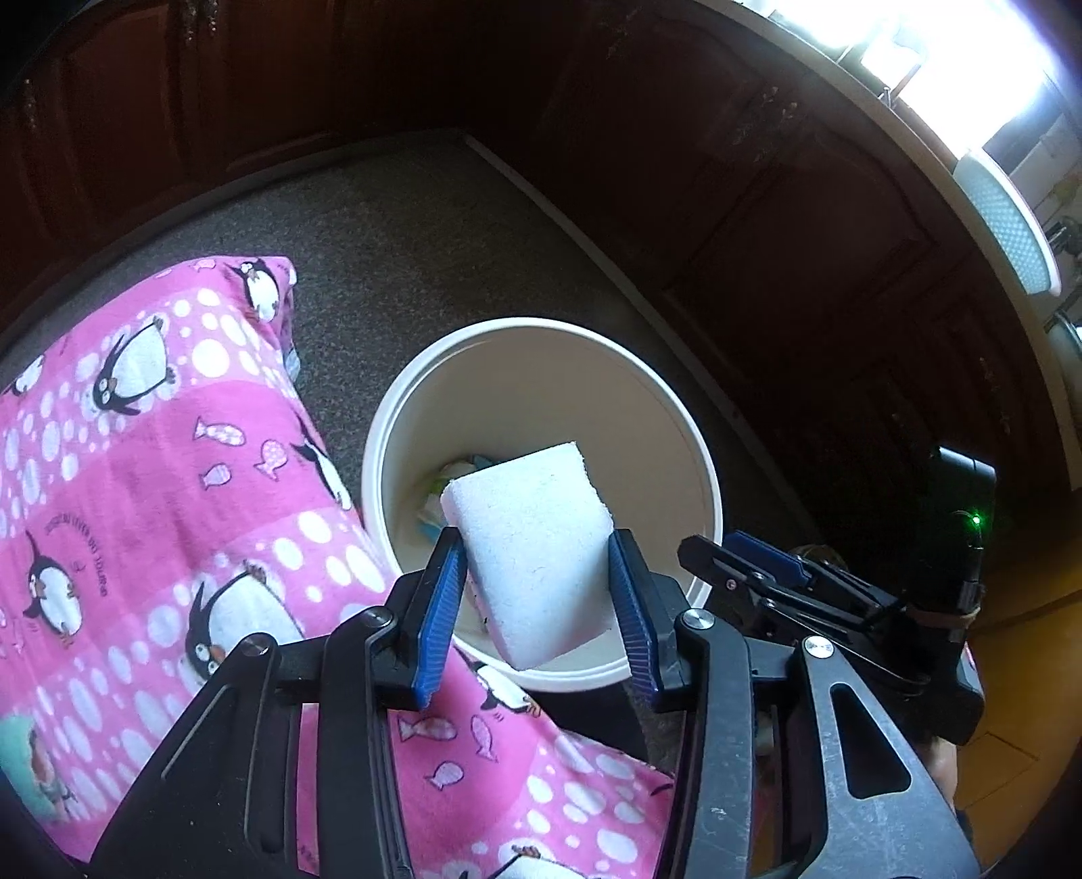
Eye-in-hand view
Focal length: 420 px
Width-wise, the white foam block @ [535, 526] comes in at 4.1cm.
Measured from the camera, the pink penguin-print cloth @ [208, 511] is 12.2cm away.
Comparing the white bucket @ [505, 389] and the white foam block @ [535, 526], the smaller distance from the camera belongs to the white foam block.
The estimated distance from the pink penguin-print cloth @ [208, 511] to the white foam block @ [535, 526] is 12.5cm.
